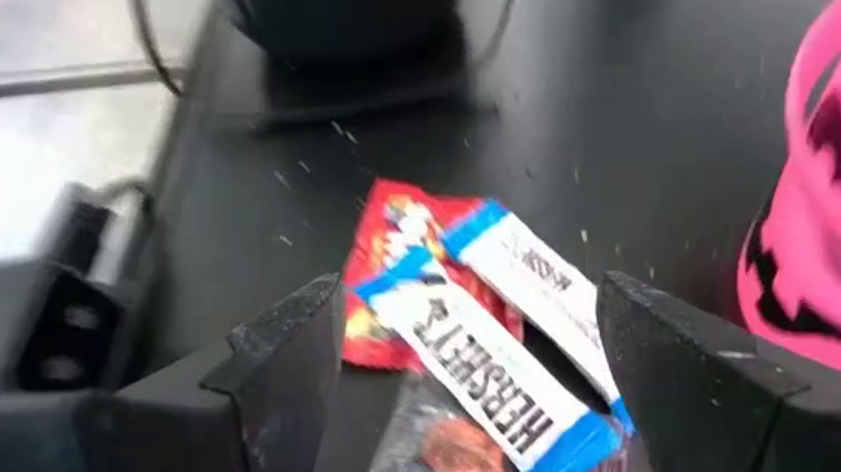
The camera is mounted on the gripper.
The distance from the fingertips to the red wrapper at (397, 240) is 9 cm.
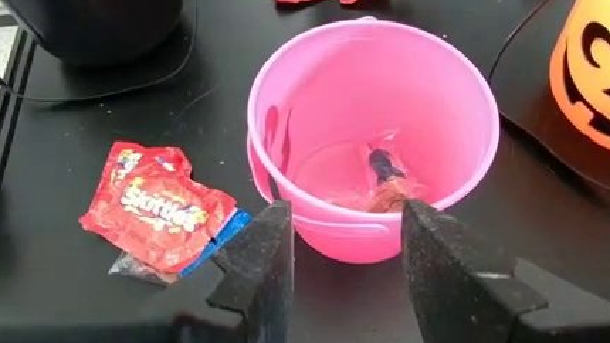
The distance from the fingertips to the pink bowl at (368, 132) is 27 cm.
